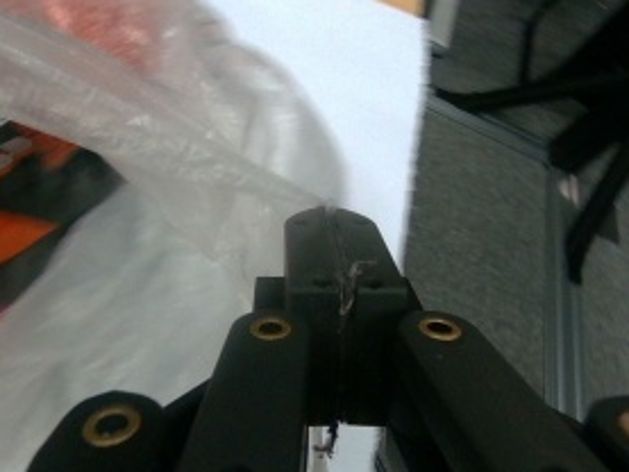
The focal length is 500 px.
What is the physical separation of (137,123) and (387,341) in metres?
0.108

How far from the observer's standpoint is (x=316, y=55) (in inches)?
12.21

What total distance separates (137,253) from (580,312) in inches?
45.89

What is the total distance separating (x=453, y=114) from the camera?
1.306 metres

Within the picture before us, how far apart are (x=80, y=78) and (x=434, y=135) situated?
1.181m

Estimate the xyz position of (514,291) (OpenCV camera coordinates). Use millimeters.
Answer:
(435, 121, 1117)

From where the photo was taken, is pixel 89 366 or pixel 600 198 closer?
pixel 89 366

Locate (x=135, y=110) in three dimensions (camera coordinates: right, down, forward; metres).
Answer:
(-0.056, -0.040, 0.150)

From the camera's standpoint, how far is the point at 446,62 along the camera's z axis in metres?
1.406

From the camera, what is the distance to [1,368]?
17.3cm

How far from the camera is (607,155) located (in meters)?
1.363

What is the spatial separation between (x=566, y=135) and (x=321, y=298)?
1.403 meters

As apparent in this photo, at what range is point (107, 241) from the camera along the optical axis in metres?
0.207

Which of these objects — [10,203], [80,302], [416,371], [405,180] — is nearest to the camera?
[416,371]

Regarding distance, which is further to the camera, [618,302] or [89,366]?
[618,302]

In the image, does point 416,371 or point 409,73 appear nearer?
point 416,371

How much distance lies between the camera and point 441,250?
1.098m

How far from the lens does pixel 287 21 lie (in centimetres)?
31.6

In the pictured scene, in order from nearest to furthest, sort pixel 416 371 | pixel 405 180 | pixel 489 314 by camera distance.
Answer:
pixel 416 371, pixel 405 180, pixel 489 314

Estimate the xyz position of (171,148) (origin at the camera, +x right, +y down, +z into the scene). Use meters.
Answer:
(-0.045, -0.027, 0.150)

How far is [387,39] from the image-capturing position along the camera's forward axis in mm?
337

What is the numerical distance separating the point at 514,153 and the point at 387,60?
110.2 centimetres

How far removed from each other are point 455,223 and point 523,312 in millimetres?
237
